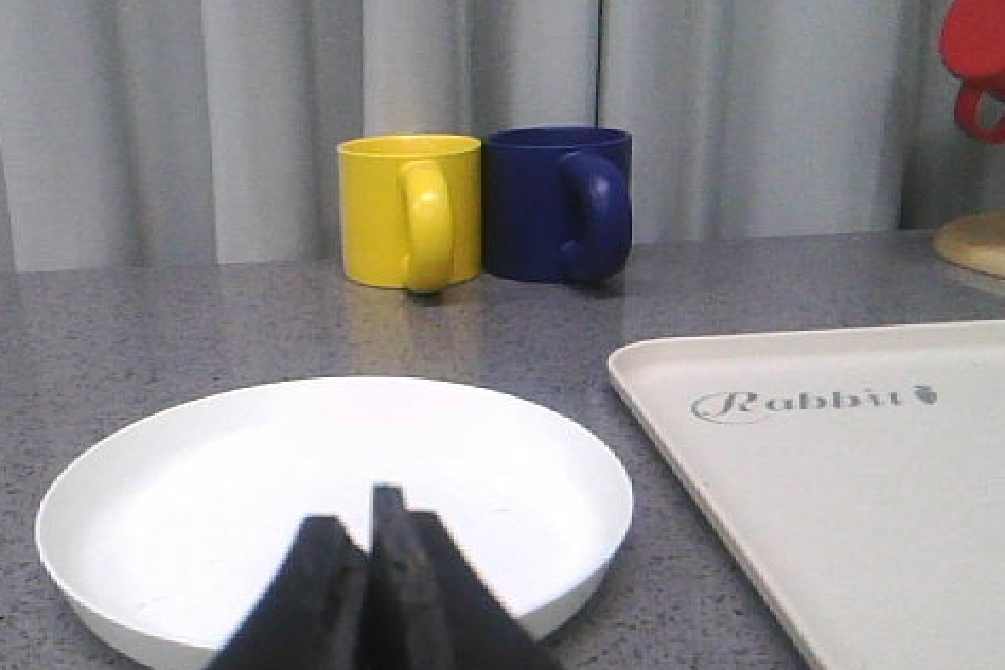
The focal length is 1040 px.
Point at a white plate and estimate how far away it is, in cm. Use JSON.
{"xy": [196, 499], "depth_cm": 36.8}
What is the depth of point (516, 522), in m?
0.340
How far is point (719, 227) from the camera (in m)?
0.717
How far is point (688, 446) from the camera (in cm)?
38.6
